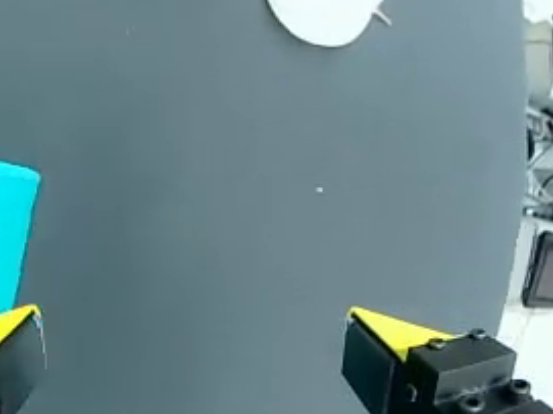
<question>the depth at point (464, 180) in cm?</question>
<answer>37.8cm</answer>
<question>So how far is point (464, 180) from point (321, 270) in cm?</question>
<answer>16.1cm</answer>
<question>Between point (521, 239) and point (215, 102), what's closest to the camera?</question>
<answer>Point (215, 102)</answer>
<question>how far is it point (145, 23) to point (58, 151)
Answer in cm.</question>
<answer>12.1cm</answer>
